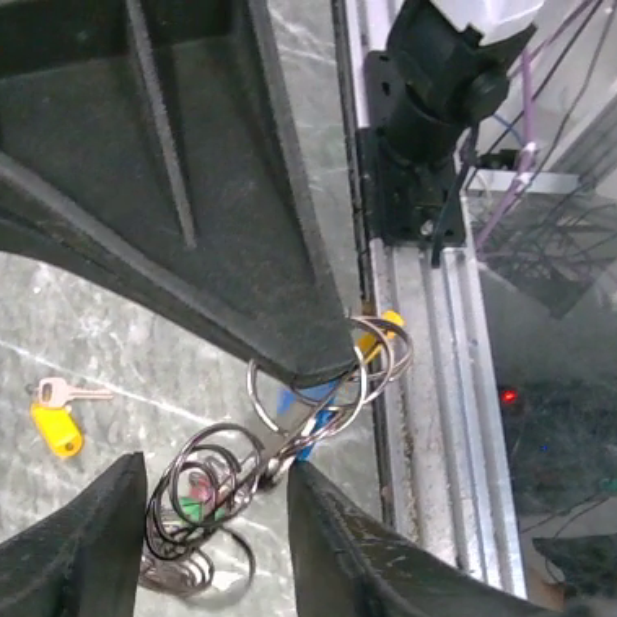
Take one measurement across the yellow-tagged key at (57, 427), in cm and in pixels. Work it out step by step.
Real size ≈ 4.2 cm
Endpoints: (43, 405), (75, 455)
Size in pixels = √((75 − 43)² + (455 − 405)²) = 59 px
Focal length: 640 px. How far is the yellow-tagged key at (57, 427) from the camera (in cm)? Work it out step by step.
Depth = focal length × real size / size in pixels = 640 × 4.2 / 59 = 45.6 cm
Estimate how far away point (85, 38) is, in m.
0.122
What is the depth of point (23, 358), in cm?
46.3
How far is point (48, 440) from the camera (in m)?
0.443
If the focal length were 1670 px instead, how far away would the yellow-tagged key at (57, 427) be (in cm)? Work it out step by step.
Depth = focal length × real size / size in pixels = 1670 × 4.2 / 59 = 118.9 cm
